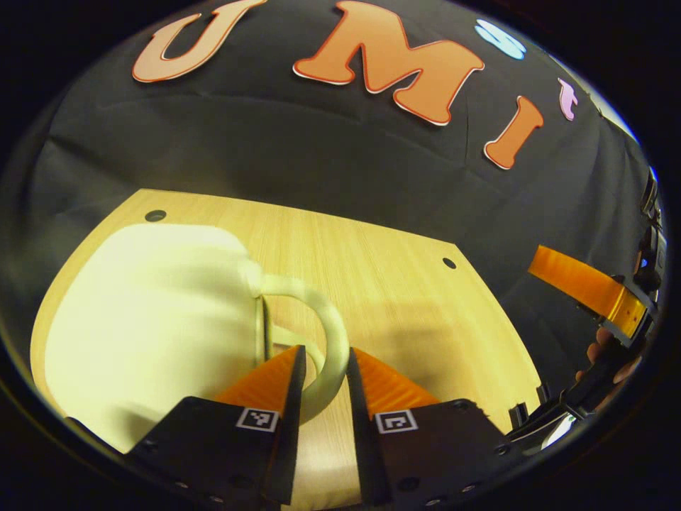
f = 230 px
Tell me the distance from the camera to the spot at column 437, row 166. Report lengths in cm. Just the number.
48.0
Report the depth value at the spot at column 266, row 397. Report lengths in cm. Just the number.
8.2
how far between the spot at column 264, row 201 and the spot at column 262, row 411
Report lengths in cm. Just the number.
55.5
Depth estimate for the spot at column 387, row 402, please. Report lengths in cm. Just the number.
8.1
Find the depth of the spot at column 406, row 150. Report lengths in cm. Just the number.
46.6
The spot at column 484, row 179: more than 70 centimeters from the lens or not?
No
Camera distance of the spot at column 262, row 411 in cm? Just the number.
6.6
